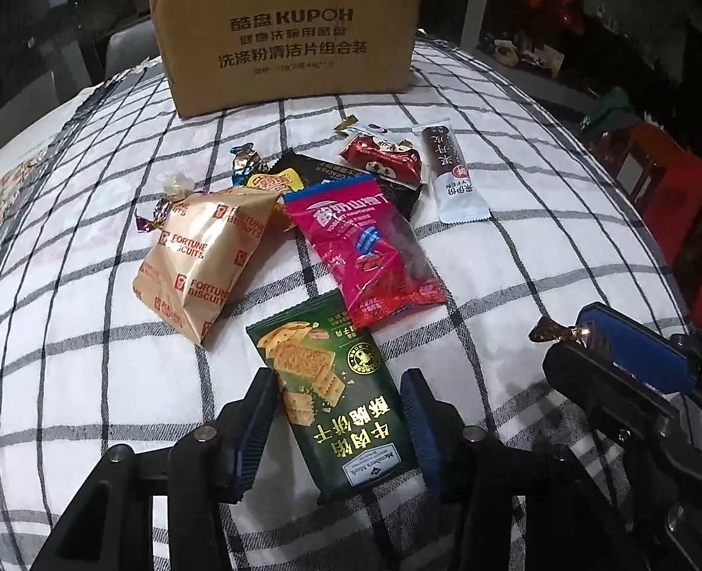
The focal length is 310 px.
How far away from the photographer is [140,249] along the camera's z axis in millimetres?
159

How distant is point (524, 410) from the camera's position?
0.121m

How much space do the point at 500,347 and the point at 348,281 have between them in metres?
0.082

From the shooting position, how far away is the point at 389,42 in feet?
0.722

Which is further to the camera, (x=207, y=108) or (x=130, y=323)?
(x=207, y=108)

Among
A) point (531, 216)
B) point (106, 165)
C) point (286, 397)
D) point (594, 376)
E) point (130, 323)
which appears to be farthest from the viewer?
point (106, 165)

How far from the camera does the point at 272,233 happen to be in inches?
6.57

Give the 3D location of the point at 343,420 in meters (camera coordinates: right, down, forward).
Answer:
(-0.002, 0.050, 0.106)

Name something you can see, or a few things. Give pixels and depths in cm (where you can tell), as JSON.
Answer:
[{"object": "red packet", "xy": [383, 155], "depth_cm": 18.5}, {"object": "black packet", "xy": [335, 173]}, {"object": "floor", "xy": [695, 249]}, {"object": "green cracker packet", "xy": [332, 398], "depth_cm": 11.0}, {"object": "white bar", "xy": [453, 173], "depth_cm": 18.2}, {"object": "cardboard box", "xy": [287, 42], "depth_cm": 20.4}]

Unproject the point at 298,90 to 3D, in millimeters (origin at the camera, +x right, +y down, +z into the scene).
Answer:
(-48, -189, 252)

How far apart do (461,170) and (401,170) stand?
4.0cm

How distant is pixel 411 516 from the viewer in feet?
0.317

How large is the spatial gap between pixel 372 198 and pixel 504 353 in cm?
10.1

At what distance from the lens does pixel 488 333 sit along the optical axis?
142mm

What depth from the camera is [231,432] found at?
0.233ft

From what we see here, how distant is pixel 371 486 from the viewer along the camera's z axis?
0.331 feet

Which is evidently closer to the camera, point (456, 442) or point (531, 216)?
point (456, 442)

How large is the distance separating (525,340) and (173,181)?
0.226m
